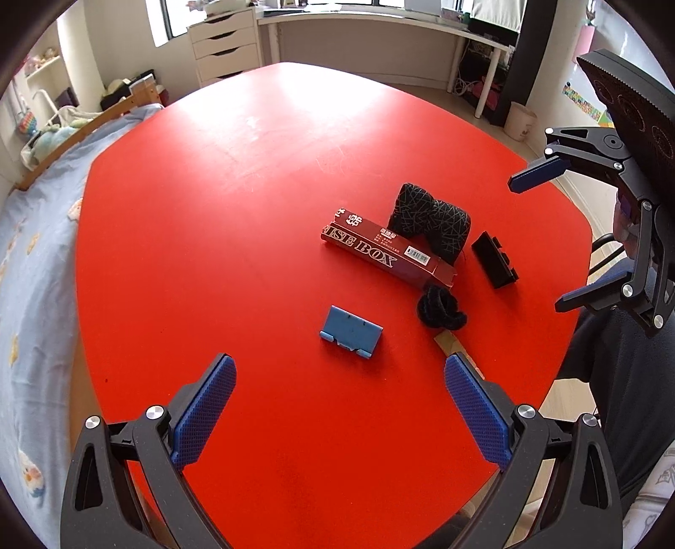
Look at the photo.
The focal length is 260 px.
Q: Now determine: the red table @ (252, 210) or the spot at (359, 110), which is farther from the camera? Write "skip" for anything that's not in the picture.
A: The spot at (359, 110).
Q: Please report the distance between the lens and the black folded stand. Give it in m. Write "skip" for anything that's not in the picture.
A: 0.166 m.
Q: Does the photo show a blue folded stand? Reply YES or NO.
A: YES.
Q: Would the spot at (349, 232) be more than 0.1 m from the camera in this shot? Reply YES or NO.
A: YES.
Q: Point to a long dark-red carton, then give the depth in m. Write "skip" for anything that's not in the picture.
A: (387, 254), 0.165 m
